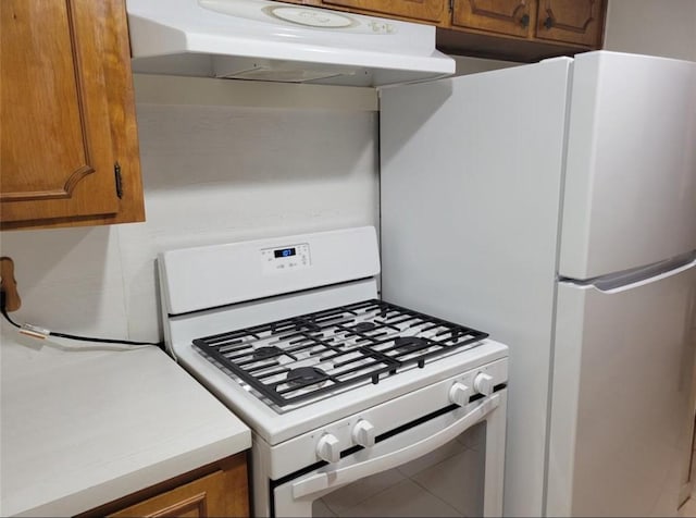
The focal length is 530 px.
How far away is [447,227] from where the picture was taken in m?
1.55

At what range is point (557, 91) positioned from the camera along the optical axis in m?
1.22

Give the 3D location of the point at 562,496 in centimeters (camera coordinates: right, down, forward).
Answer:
(55, 61, 136)

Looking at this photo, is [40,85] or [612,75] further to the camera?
[612,75]

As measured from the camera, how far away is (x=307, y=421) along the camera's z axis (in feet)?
3.31

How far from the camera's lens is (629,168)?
1.24 m

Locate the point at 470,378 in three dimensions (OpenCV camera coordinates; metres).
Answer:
(0.30, 0.29, 1.28)

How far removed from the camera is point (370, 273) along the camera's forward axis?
1715mm

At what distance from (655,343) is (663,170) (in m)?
0.47

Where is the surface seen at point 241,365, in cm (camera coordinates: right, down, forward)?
(-24, 24, 121)

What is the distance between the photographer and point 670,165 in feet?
4.41

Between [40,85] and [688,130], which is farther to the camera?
[688,130]

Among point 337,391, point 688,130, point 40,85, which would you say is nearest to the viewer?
point 40,85

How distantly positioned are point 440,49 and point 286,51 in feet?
2.95

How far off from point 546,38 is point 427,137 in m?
0.54

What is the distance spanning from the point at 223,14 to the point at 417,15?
547 millimetres

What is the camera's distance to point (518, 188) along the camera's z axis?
1340 mm

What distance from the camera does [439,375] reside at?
1218 millimetres

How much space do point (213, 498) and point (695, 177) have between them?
1.45 meters

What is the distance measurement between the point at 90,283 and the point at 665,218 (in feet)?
4.84

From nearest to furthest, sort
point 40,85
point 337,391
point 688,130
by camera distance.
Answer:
point 40,85 → point 337,391 → point 688,130

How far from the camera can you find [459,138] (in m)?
1.47

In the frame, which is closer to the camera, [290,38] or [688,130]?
[290,38]
